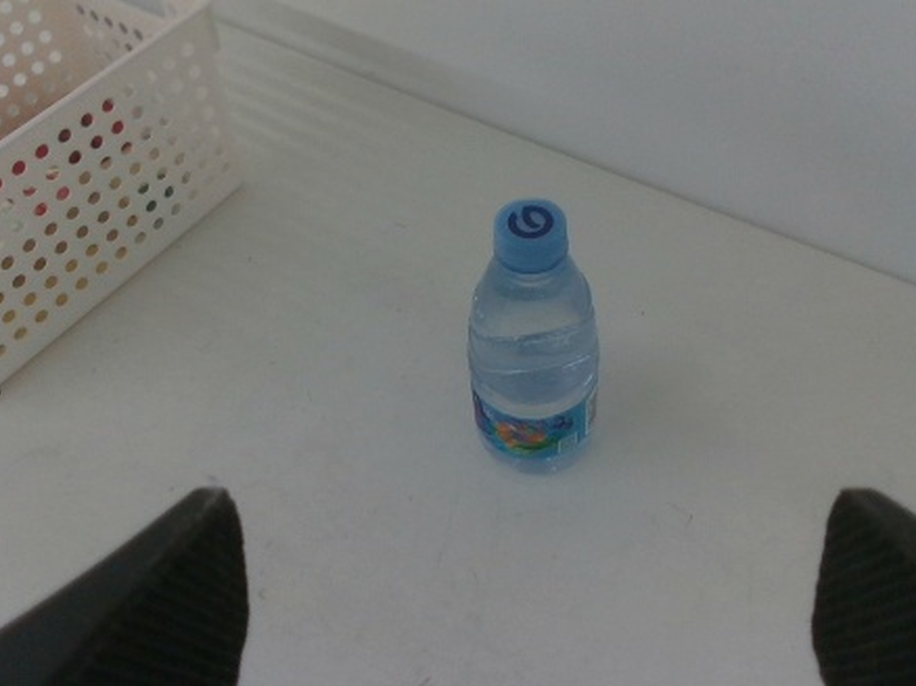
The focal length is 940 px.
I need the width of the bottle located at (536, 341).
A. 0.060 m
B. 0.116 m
A. 0.060 m
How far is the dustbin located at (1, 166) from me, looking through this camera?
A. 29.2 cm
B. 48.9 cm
B. 48.9 cm
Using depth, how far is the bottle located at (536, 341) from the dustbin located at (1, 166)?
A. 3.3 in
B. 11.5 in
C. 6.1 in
B. 11.5 in
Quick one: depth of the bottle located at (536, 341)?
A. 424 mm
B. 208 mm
A. 424 mm
